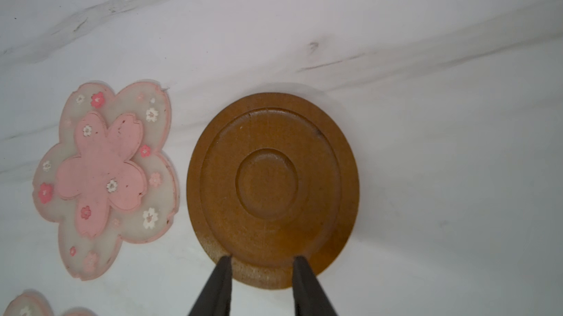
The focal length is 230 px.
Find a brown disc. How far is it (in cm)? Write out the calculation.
Location: (272, 180)
Edge pixels: (186, 190), (358, 190)
Apparent size = 358 - 186 = 172 px
True size ≈ 10.8 cm
Distance = focal length · true size / apparent size = 230 · 10.8 / 172 = 14.4 cm
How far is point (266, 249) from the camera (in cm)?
13.7
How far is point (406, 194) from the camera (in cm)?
12.5
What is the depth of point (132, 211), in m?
0.176
